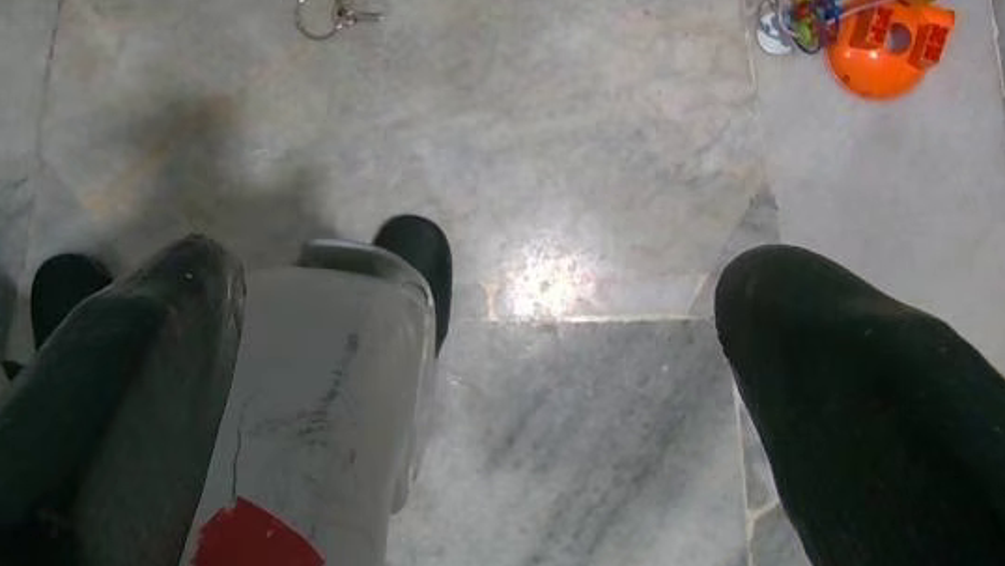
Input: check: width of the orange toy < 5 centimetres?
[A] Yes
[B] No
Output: B
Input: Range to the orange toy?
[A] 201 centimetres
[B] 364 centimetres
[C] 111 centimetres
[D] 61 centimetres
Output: D
